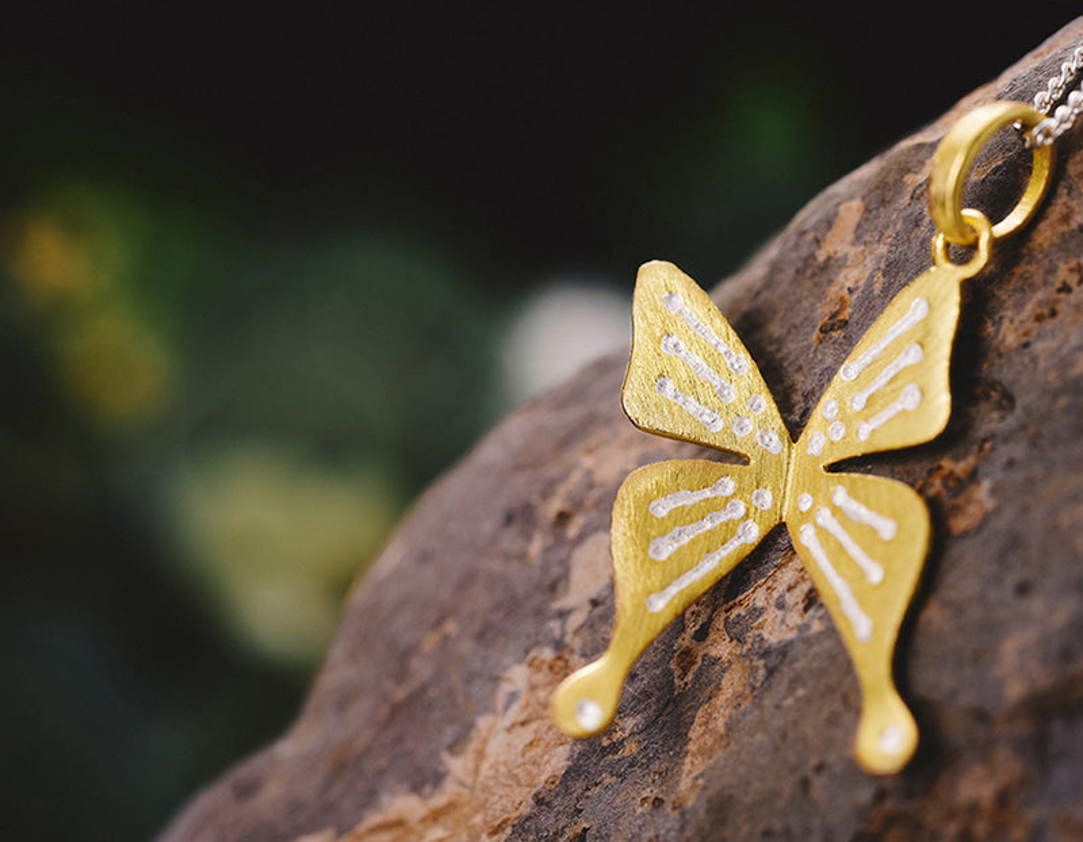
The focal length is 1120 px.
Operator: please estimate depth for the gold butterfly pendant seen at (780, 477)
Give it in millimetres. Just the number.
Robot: 57
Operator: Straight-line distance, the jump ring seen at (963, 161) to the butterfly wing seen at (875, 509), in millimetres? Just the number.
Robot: 17
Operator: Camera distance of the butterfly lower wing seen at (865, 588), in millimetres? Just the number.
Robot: 49
